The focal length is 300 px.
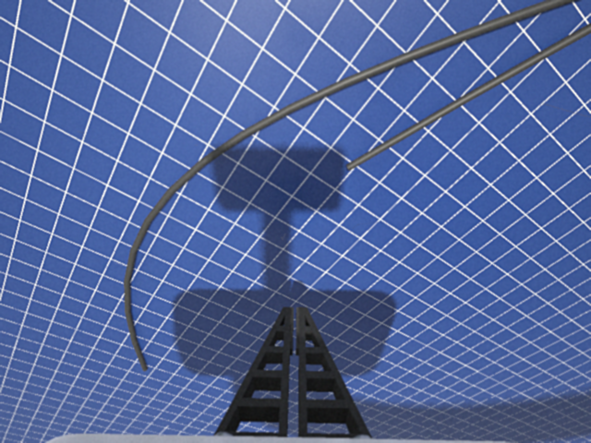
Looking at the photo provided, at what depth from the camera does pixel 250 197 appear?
143mm

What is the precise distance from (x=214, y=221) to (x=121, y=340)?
12.2cm

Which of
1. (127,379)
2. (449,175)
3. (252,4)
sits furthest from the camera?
(127,379)

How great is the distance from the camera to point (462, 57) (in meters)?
0.112

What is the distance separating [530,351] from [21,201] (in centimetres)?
32.5

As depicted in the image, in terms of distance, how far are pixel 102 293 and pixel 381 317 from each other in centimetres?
17.2

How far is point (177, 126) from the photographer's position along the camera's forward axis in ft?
0.407

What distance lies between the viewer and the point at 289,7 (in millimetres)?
102

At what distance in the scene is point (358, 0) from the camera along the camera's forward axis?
101 mm

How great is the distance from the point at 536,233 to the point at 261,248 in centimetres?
14.5

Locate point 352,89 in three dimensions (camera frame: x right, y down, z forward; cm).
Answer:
(2.2, -5.2, 11.7)

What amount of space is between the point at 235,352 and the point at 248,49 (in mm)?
187

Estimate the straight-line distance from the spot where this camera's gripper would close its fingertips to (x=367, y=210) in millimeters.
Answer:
59

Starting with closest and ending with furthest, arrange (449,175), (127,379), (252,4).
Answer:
1. (252,4)
2. (449,175)
3. (127,379)

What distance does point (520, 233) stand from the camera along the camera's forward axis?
15.7 cm

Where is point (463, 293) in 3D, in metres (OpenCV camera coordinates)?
(0.101, 0.043, 0.182)

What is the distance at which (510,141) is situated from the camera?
0.130 meters

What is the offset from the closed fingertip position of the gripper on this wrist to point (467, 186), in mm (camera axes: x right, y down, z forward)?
(81, -56, 8)

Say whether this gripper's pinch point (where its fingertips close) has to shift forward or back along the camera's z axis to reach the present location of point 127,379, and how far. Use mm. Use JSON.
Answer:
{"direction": "forward", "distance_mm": 95}

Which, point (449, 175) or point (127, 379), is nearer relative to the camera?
point (449, 175)

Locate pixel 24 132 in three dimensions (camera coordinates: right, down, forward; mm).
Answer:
(-112, -37, 124)

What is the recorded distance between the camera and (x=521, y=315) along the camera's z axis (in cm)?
19.4

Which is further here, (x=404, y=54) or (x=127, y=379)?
(x=127, y=379)

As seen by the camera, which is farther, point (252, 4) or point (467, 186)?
point (467, 186)

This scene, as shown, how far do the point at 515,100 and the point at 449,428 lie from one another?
0.301m

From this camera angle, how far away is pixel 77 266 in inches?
6.49

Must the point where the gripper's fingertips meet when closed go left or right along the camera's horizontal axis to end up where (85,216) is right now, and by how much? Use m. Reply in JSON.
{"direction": "left", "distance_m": 0.103}
